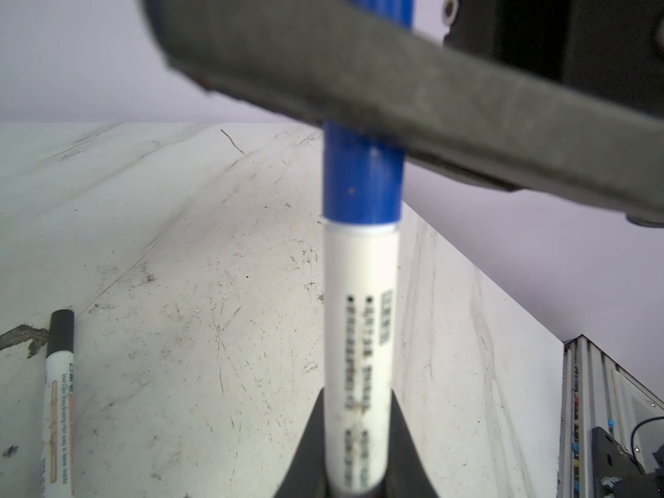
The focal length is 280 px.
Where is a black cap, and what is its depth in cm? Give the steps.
Position in the image: (62, 318)
Opposite edges: (60, 350), (61, 309)
Size in the image = √((61 - 60)² + (350 - 309)²) = 41 px
Actual size ≈ 3.1 cm
Distance = focal length × actual size / size in the image = 280 × 3.1 / 41 = 21.2 cm
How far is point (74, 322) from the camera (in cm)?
22.1
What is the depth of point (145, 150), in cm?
38.7
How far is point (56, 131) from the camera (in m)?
0.344
